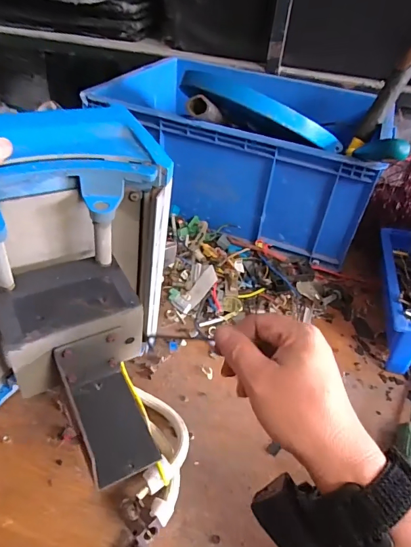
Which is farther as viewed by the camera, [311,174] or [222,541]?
[311,174]

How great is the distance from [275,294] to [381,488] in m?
0.382

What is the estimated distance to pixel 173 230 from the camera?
654 millimetres

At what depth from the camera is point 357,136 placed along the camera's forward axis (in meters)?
0.666

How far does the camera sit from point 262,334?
0.947 ft

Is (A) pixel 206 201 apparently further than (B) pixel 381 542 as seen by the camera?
Yes

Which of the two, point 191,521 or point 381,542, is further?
point 191,521

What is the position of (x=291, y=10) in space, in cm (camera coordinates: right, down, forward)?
(16.9, -51.4, 79.0)

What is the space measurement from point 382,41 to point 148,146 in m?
0.697

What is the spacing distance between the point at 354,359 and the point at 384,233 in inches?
7.93

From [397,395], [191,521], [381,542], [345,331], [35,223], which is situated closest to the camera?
[381,542]

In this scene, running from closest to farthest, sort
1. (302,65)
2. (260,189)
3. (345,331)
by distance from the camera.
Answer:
(345,331), (260,189), (302,65)

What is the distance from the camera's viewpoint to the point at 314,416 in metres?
0.238

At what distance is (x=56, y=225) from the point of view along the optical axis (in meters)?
0.351

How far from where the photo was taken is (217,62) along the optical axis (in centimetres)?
88.2

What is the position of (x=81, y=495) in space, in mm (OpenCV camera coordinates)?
(-117, 209, 380)

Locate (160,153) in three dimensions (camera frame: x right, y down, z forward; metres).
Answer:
(-0.039, -0.104, 0.351)

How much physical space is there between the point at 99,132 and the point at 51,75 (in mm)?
1289

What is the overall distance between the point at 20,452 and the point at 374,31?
0.922m

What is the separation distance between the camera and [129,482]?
1.298 feet

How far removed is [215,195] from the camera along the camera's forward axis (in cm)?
66.2

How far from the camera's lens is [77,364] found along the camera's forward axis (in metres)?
0.341

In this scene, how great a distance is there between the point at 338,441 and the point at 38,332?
0.221 metres
